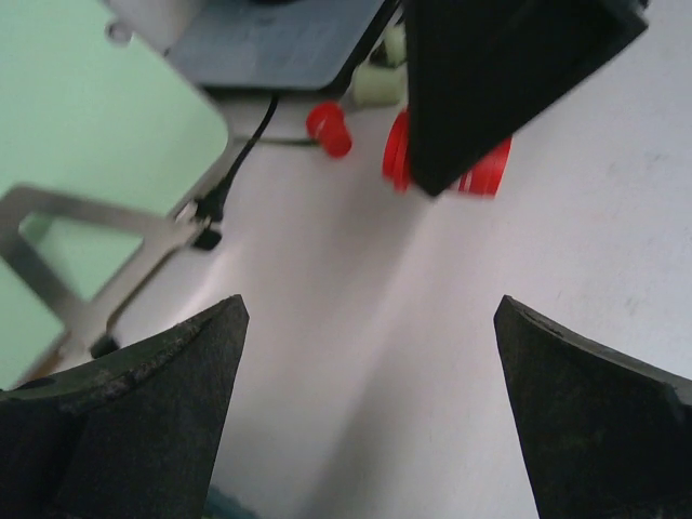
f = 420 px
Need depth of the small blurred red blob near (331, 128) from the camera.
0.365 metres
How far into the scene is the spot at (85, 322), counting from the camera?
0.346 metres
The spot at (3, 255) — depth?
0.283 metres
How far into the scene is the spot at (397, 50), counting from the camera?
0.392 metres
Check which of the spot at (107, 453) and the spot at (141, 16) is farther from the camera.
The spot at (141, 16)
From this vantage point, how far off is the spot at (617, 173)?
0.270 metres
